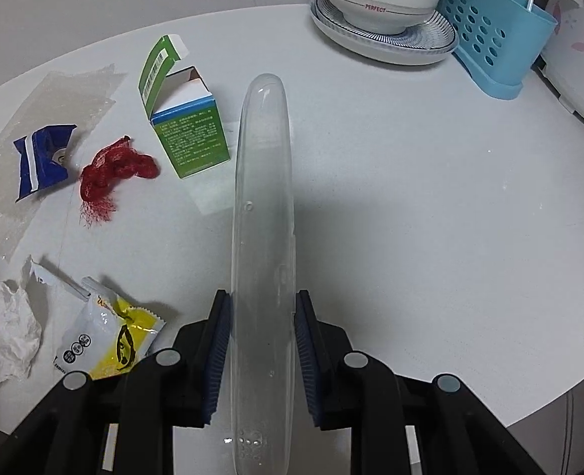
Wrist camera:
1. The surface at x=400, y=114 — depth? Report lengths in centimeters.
I'd estimate 27.7 cm.
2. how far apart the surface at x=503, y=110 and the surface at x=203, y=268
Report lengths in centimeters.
Roughly 37.9 cm in a straight line.
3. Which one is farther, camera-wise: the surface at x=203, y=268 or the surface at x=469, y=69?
It's the surface at x=469, y=69.
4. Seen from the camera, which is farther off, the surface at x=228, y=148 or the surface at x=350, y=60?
The surface at x=350, y=60, I'd say.
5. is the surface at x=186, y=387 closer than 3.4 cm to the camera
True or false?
false
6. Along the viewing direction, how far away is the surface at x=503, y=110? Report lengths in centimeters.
Looks like 29.1 cm.
